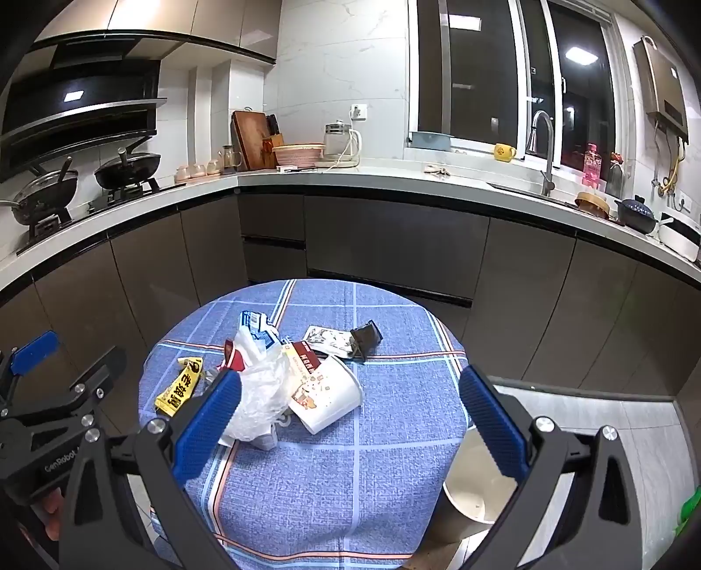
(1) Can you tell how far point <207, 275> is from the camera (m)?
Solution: Depth: 1.027 metres.
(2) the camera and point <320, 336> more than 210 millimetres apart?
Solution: Yes
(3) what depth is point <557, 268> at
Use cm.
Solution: About 72.7 centimetres from the camera.
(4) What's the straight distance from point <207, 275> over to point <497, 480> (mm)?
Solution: 1205 millimetres or so.
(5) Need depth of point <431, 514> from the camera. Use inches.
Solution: That's 8.7 inches.
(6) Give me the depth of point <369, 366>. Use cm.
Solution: Close to 40.8 centimetres.
